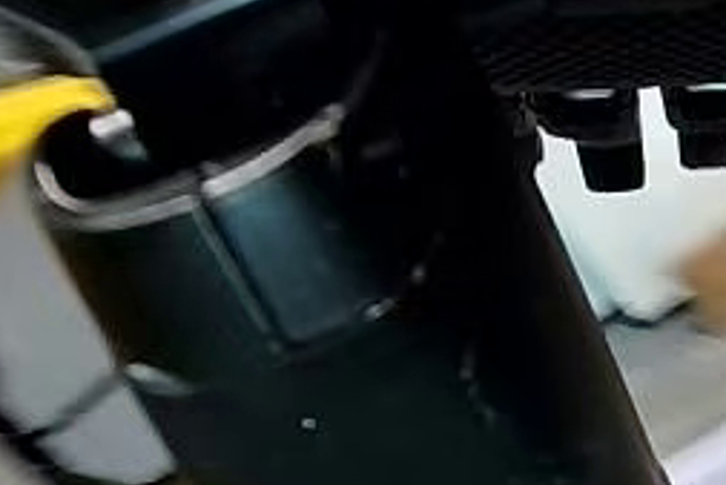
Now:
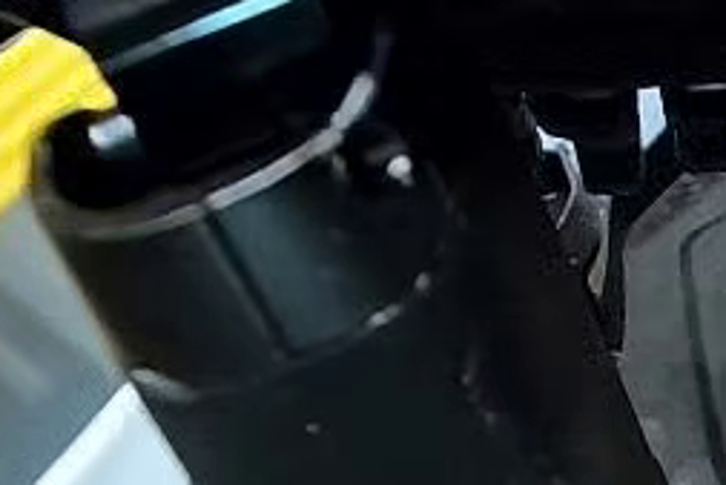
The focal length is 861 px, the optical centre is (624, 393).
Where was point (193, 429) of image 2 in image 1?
on the gripper
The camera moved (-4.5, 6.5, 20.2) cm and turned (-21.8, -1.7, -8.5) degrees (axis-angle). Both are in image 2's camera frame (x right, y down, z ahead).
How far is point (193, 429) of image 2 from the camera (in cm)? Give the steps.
Same point in image 1: it moves with the camera, so can't triangulate
Depth ≈ 5.8 cm
